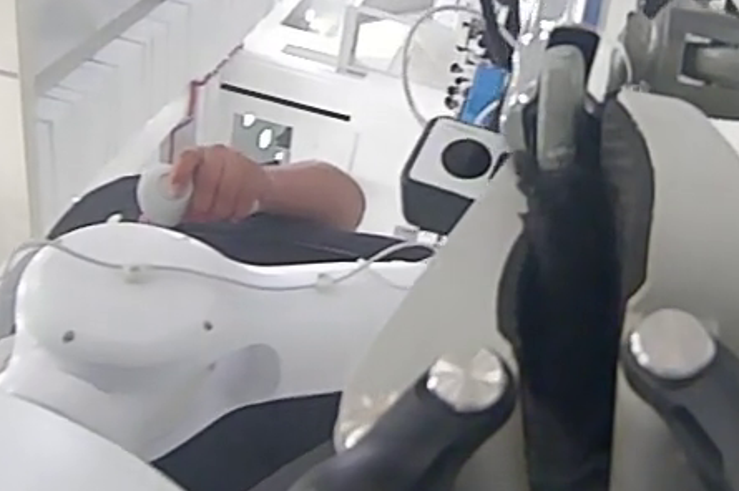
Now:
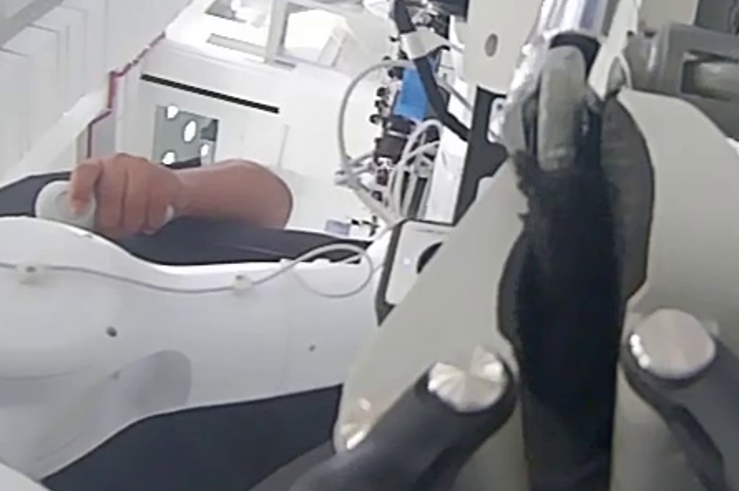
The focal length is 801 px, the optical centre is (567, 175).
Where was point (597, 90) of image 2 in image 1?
moved
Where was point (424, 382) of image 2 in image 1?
on the gripper
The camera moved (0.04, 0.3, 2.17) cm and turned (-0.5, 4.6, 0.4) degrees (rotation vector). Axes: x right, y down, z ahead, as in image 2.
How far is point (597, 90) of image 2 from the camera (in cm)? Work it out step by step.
In image 1: it moved, so can't triangulate
Depth by eye ≈ 12.0 cm
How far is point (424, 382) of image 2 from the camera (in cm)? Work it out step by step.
In image 1: it moves with the camera, so can't triangulate
Depth by eye ≈ 8.2 cm
